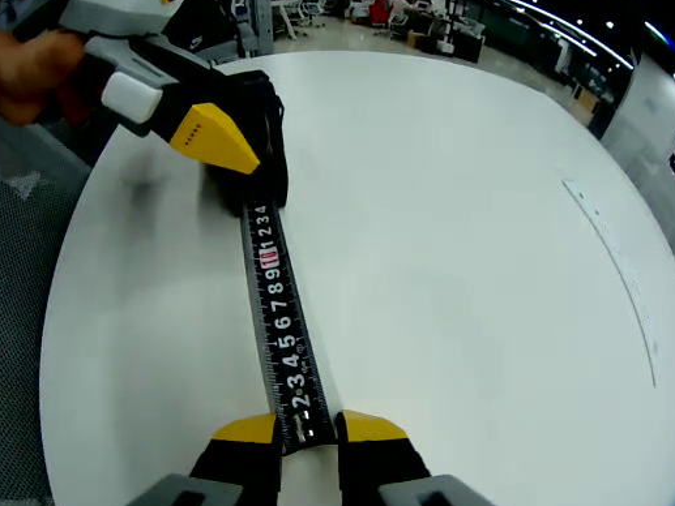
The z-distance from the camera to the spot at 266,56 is 432 mm.
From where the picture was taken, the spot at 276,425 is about 86 mm away.
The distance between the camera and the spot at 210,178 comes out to 210 mm.
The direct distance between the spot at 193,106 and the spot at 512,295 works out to 228 mm.
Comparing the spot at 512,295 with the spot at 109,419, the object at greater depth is the spot at 512,295.
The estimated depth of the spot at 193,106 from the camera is 112 mm.
